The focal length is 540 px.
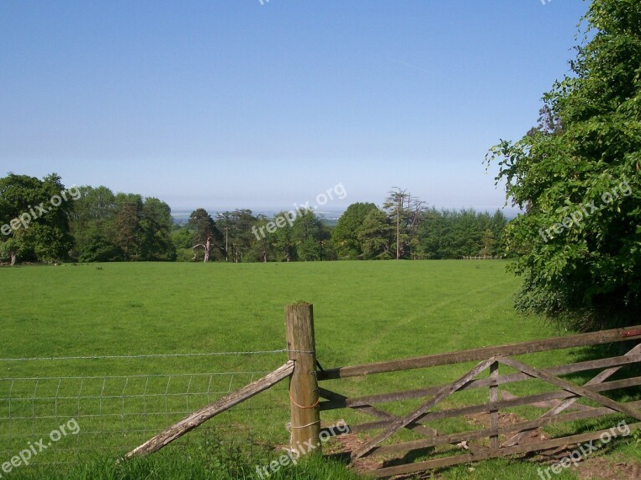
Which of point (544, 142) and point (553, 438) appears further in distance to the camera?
point (544, 142)

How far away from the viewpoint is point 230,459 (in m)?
6.77

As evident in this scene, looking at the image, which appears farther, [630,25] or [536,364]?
[536,364]

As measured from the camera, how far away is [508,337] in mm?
22890

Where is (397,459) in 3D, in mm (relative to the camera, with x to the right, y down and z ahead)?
(1261, 3590, 8800)

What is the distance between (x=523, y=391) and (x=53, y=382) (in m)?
13.4

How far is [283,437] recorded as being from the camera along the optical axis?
34.6 feet

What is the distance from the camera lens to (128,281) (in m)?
47.3

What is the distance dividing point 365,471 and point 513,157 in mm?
7337

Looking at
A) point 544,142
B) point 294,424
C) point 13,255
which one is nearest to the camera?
point 294,424

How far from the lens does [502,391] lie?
42.6 feet

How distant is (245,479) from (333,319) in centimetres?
2211

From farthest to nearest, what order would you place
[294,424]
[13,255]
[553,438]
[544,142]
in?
[13,255] > [544,142] > [553,438] > [294,424]

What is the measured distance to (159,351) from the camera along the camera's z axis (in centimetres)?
2074

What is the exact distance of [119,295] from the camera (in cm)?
3764

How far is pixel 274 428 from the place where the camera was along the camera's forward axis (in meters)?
11.3

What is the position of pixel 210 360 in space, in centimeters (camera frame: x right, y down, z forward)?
(-399, 436, 1953)

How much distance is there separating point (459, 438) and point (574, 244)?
14.1 feet

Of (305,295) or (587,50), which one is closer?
(587,50)

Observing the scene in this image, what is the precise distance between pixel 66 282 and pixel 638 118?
45.0 meters

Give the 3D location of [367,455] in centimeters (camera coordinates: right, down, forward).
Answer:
(65, 297, 743)

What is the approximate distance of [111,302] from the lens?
33.6m

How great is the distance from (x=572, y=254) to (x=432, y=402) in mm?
4143
